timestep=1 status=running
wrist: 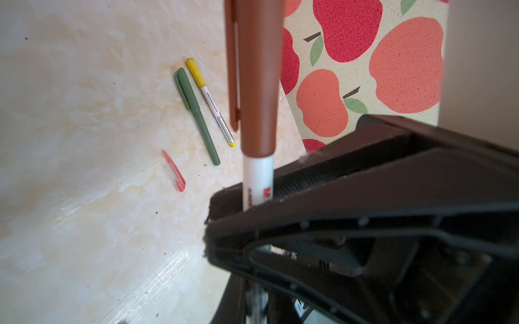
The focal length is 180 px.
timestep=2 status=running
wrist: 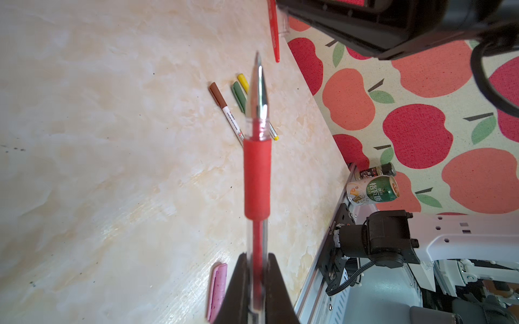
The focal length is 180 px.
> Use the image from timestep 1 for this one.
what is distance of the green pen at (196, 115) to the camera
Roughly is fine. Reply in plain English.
The depth of the green pen at (196, 115) is 10 in.
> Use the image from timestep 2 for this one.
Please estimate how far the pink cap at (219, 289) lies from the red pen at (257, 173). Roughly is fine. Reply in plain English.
The 3D distance between the pink cap at (219, 289) and the red pen at (257, 173) comes to 8 in.
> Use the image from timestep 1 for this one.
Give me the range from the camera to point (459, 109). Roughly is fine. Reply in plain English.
The camera's distance to point (459, 109) comes out to 3 in.
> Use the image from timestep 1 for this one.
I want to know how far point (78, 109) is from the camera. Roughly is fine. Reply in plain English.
In camera coordinates, point (78, 109) has a depth of 7 in.
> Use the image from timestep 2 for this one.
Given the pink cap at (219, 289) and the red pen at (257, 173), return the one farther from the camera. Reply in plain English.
Of the pink cap at (219, 289) and the red pen at (257, 173), the camera is farther from the pink cap.
